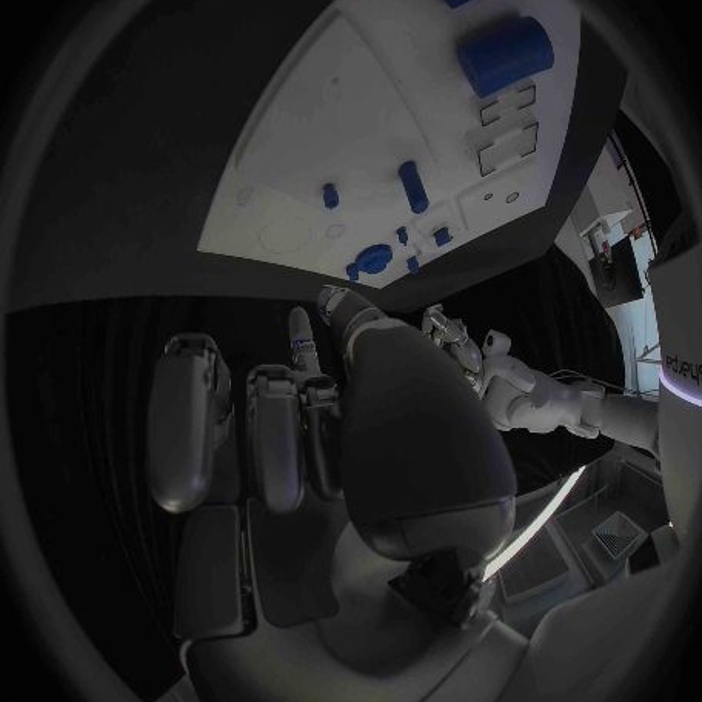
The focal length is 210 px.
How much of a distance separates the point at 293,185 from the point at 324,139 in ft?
0.141

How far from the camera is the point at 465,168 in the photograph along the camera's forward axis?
0.176m

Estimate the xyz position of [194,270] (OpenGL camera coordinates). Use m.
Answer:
(-0.206, 0.085, -0.218)

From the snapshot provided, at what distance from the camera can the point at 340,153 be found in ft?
0.426

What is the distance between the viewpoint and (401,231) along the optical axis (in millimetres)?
270

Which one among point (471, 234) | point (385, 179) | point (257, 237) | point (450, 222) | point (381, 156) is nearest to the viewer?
point (381, 156)

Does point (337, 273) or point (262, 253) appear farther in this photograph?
point (337, 273)

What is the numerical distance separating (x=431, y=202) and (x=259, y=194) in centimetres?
20.3

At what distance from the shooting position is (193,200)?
0.136 metres

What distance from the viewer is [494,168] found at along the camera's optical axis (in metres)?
0.150

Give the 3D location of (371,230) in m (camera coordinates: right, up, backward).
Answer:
(0.028, 0.131, -0.260)

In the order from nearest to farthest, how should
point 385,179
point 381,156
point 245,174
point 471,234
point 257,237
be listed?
point 245,174, point 381,156, point 385,179, point 257,237, point 471,234

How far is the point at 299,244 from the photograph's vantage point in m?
0.245

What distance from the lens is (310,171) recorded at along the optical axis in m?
0.138

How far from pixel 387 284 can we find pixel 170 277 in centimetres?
42.7

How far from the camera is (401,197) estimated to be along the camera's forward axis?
0.623 feet

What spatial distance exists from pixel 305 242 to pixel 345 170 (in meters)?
0.114

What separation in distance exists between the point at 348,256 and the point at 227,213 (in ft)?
0.616

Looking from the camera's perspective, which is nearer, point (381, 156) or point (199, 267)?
point (381, 156)

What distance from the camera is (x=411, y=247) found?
32.9 cm

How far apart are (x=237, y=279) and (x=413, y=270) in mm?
307

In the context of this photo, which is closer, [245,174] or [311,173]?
[245,174]

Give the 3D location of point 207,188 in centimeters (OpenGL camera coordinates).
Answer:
(-12.6, 11.4, -13.3)
